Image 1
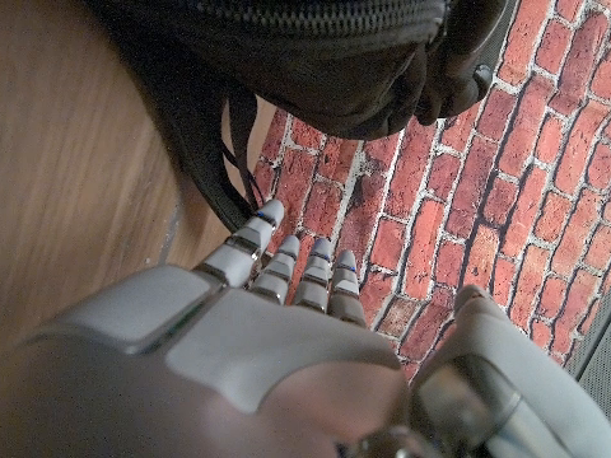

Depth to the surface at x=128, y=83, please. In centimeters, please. The camera is 16.6 cm from the surface at x=128, y=83.
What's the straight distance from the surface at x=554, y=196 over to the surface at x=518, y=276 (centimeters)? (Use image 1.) Around 17.4 cm, point to point.
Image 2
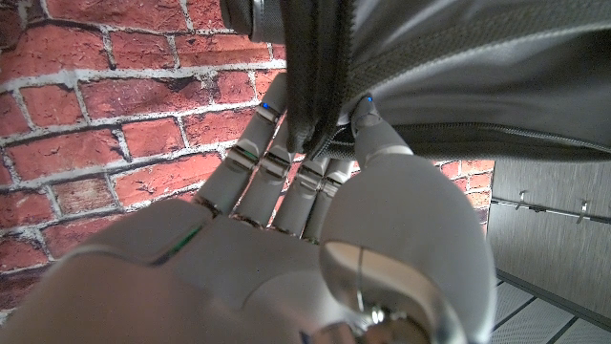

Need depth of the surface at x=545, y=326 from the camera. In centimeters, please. The surface at x=545, y=326 sits about 140.8 cm away.
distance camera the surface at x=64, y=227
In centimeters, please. Maybe 37.9 cm.
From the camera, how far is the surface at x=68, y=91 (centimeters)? It's roughly 33.6 cm from the lens.
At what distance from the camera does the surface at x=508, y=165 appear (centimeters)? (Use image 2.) It's 167.7 cm away.
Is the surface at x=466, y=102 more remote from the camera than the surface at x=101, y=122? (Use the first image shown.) yes
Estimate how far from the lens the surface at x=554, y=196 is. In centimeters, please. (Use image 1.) 53.0 cm, roughly.
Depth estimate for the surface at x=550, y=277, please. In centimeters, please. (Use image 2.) That's 154.2 cm.
